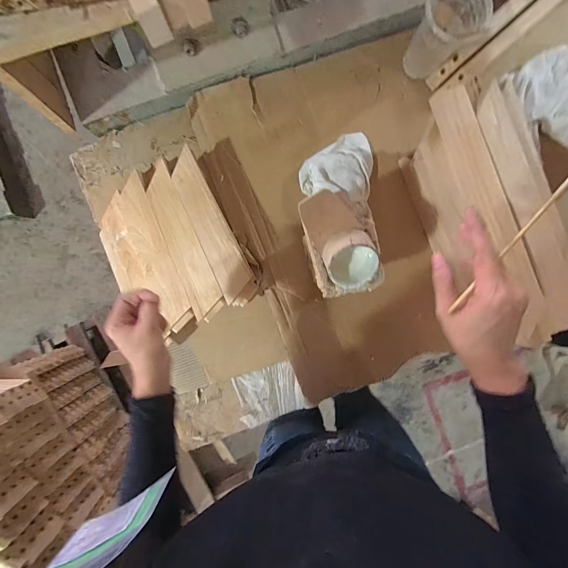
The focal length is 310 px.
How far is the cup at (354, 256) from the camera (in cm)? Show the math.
Edge pixels: (351, 229), (351, 291)
Physical span ≈ 9.9 cm
Span in the image = 291 − 229 = 62 px
Distance from the camera = focal length × physical span ÷ span in the image = 310 × 9.9 ÷ 62 = 49.5 cm
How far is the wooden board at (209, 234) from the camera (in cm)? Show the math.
Edge pixels: (180, 153), (247, 302)
Physical span ≈ 31.0 cm
Span in the image = √((247 − 180)² + (302 − 153)²) = 163 px
Distance from the camera = focal length × physical span ÷ span in the image = 310 × 31.0 ÷ 163 = 59.0 cm
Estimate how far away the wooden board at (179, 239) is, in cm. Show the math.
Edge pixels: (155, 165), (214, 314)
Physical span ≈ 30.2 cm
Span in the image = √((214 − 155)² + (314 − 165)²) = 160 px
Distance from the camera = focal length × physical span ÷ span in the image = 310 × 30.2 ÷ 160 = 58.5 cm
